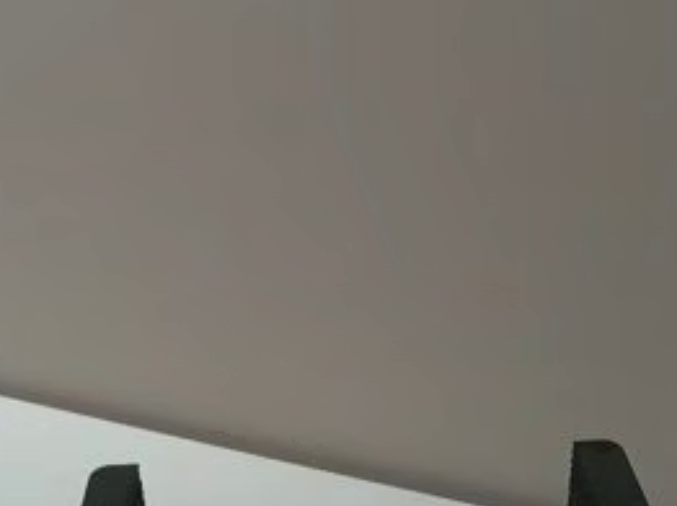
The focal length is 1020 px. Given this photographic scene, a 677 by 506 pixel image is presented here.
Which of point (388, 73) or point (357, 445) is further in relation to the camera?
point (357, 445)

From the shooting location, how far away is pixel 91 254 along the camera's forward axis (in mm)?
490

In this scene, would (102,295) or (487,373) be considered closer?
(487,373)

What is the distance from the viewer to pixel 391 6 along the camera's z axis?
39.5cm

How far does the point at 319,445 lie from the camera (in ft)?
1.61

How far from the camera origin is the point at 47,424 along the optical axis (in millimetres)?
518

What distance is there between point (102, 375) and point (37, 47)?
6.63 inches

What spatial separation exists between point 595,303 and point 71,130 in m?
0.24

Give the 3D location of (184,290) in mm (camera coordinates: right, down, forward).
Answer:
(-73, 17, 481)

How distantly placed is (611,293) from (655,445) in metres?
0.07

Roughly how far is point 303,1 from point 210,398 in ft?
0.67

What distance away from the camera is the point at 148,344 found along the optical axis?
50.1cm

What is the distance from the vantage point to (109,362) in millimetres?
513

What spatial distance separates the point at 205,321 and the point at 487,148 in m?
0.16

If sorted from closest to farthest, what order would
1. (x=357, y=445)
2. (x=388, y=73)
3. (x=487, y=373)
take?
(x=388, y=73) < (x=487, y=373) < (x=357, y=445)

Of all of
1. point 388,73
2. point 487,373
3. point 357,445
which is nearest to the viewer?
point 388,73

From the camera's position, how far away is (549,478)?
45.8 cm

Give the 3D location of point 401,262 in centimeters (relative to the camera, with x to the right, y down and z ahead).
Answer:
(2.7, 0.4, 43.8)

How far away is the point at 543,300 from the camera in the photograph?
0.42 m

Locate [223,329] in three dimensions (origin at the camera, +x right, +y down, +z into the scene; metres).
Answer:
(-0.054, 0.036, 0.483)

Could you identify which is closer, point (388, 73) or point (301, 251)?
point (388, 73)

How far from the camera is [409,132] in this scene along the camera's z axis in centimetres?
41.3

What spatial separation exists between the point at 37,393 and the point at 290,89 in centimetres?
23.0
